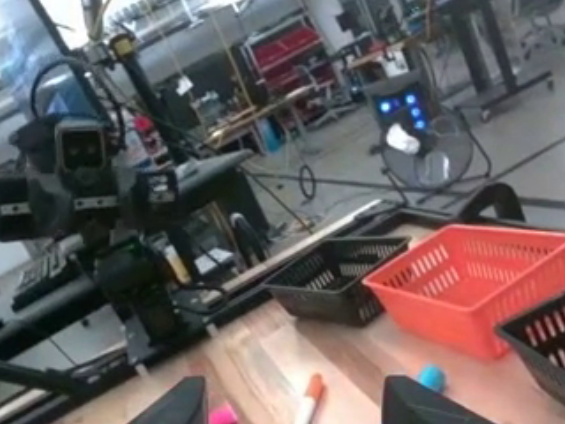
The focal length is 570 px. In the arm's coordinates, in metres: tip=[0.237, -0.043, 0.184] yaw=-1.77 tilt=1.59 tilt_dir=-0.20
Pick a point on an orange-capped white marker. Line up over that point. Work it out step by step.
Orange-capped white marker: at (315, 391)
Spot straight below the gripper: below the picture
Offset right in the picture ≈ -0.028 m
Offset up in the picture ≈ 0.348 m
Picture right, in the arm's axes = (cos(yaw), sin(yaw)) = (cos(-1.77), sin(-1.77)) = (-0.198, -0.980)
Picture up, in the arm's axes = (-sin(yaw), cos(yaw)) = (0.980, -0.198)
Move = offset right × picture right + offset up × picture up = -0.028 × (-0.198, -0.980) + 0.348 × (0.980, -0.198) = (0.347, -0.041) m
New position = tip + move = (0.237, -0.043) + (0.347, -0.041) = (0.584, -0.084) m
Length of the move = √(0.347² + (-0.041)²) = 0.349 m
Lined up before moving (within 0.02 m)? 0.349 ≥ 0.02, so no
